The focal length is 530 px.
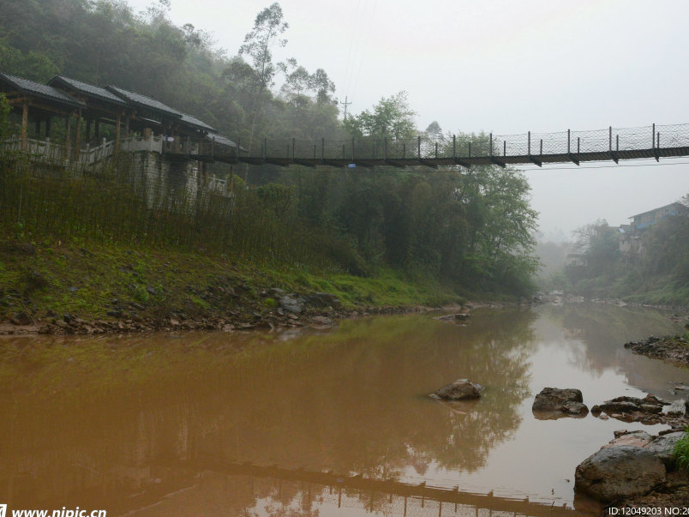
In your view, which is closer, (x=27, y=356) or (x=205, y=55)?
(x=27, y=356)

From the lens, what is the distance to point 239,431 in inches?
225

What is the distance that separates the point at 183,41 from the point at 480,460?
3624 centimetres

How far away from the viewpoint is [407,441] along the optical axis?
18.3 feet

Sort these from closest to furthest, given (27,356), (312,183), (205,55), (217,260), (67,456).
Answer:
(67,456), (27,356), (217,260), (312,183), (205,55)

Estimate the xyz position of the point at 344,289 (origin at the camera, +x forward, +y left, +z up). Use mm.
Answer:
(21622, -30, -1257)

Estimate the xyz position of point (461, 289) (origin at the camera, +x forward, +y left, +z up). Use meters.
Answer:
(33.27, -7.42, -1.95)

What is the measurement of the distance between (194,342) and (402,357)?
443 cm

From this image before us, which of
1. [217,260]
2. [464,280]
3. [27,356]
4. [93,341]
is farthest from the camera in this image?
[464,280]

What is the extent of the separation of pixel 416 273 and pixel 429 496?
25.6m

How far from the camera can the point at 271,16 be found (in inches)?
1463

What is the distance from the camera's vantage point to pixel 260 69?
124ft

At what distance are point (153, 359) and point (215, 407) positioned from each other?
3.15 meters

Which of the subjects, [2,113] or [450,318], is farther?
[450,318]

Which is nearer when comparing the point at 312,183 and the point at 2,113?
the point at 2,113

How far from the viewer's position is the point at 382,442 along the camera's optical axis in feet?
18.1

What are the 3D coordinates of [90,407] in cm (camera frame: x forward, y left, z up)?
(621, 292, -172)

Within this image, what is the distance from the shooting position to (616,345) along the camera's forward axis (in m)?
14.9

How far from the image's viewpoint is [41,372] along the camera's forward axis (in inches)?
300

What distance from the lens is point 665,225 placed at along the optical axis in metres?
45.2

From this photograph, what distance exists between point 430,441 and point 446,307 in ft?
75.2

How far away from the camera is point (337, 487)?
173 inches

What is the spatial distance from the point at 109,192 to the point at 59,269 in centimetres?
361
